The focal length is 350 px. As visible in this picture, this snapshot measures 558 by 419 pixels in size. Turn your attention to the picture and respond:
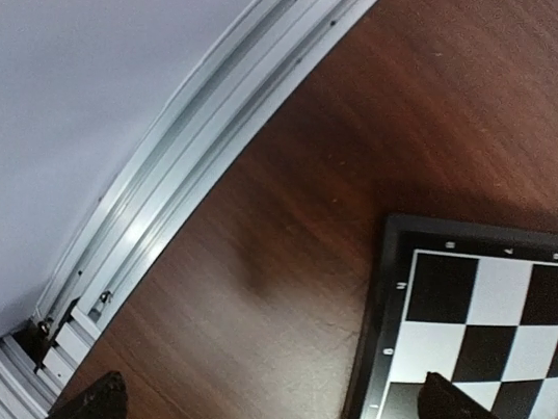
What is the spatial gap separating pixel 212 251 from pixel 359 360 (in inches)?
3.54

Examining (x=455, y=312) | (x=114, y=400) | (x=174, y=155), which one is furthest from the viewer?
(x=174, y=155)

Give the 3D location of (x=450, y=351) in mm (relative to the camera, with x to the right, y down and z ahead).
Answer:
(82, 67, 144)

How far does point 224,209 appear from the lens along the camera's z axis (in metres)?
0.168

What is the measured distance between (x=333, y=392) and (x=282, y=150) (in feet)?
0.422

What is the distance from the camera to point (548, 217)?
0.152 meters

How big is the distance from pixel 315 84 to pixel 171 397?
0.188 meters

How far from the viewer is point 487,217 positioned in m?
0.156

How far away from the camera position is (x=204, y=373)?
175 millimetres

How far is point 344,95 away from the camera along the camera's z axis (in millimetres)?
160

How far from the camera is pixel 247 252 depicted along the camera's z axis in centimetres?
16.8

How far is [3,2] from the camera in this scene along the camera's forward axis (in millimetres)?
62

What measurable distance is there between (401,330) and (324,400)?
6.2 centimetres

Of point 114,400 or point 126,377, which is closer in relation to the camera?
point 114,400

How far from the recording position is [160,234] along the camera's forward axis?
0.567 feet

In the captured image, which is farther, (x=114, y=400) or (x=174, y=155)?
(x=174, y=155)

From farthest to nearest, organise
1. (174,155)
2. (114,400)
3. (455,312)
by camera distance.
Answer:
(174,155)
(455,312)
(114,400)

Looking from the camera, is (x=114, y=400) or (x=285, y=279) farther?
(x=285, y=279)

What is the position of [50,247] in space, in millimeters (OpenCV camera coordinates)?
(-138, 23, 180)

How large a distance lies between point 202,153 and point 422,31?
0.128m

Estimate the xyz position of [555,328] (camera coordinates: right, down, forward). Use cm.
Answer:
(14.6, 6.1, 13.8)

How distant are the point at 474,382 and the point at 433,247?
0.076 meters

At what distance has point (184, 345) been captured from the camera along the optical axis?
0.574ft
